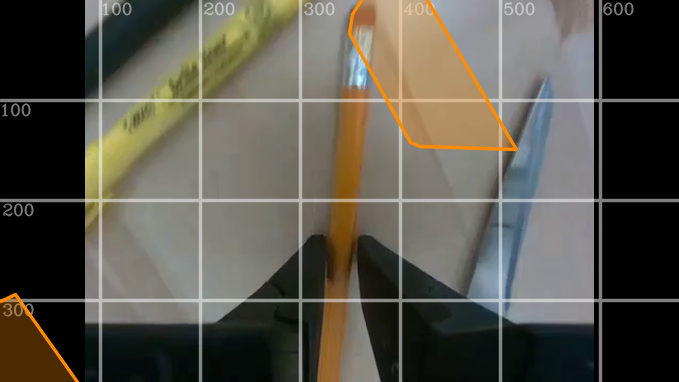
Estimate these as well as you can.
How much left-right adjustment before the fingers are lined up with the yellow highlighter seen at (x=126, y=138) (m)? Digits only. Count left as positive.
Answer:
+0.054
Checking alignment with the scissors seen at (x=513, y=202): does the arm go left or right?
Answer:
right
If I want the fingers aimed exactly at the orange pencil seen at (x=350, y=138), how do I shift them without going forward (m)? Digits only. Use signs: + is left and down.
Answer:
-0.001, -0.037
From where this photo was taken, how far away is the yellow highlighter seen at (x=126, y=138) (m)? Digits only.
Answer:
0.083
